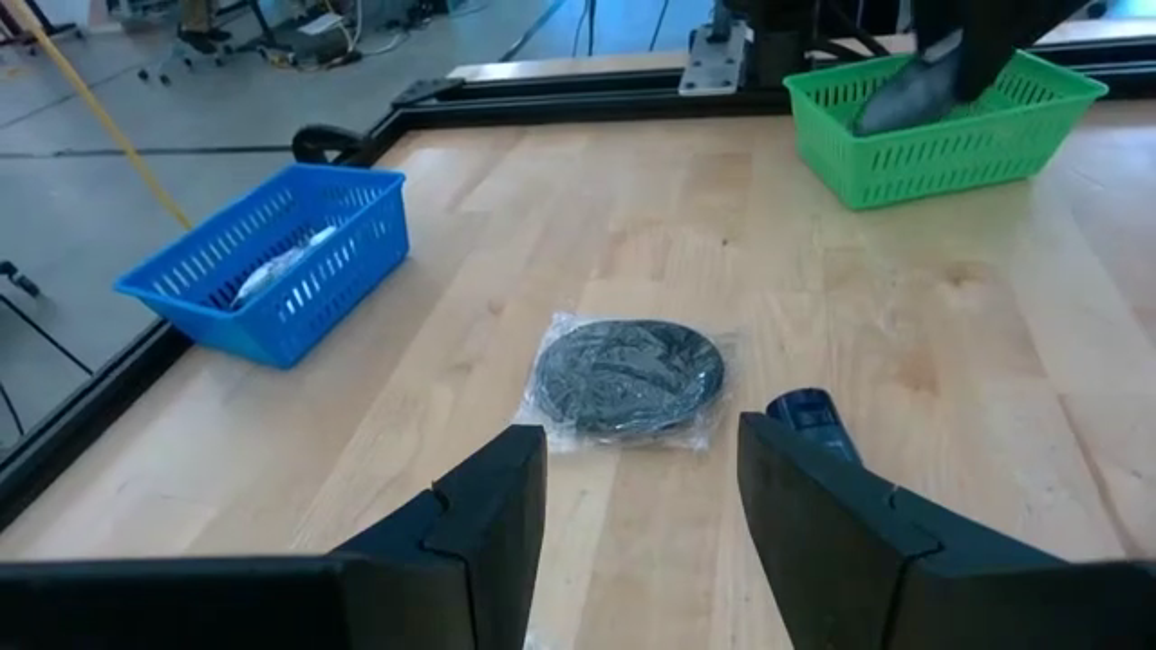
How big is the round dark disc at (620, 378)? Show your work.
Real span: about 9.4 cm
Opposite edges: (535, 378), (721, 378)
Span in pixels = 721 - 535 = 186 px
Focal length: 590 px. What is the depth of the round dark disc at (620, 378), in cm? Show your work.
Distance = focal length * real span / span in pixels = 590 * 9.4 / 186 = 29.8 cm
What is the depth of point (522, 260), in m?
0.401
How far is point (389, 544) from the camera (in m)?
0.061
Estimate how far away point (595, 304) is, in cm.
35.5
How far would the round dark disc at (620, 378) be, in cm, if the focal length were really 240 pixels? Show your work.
Distance = focal length * real span / span in pixels = 240 * 9.4 / 186 = 12.1 cm
